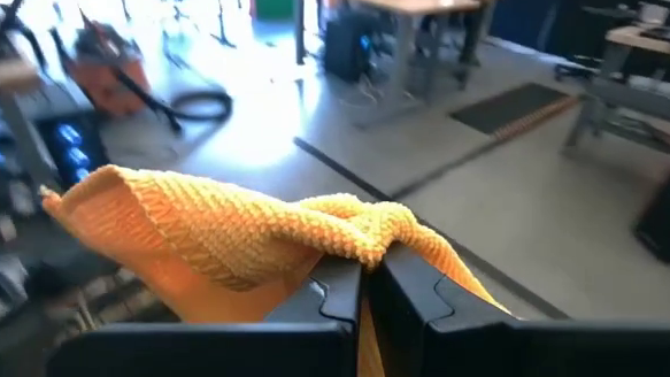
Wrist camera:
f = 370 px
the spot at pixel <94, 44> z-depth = 95.0 inches
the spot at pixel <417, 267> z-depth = 3.1 inches
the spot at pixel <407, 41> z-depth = 98.6 inches
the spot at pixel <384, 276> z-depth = 3.2 inches
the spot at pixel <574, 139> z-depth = 97.9 inches
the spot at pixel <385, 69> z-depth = 140.5 inches
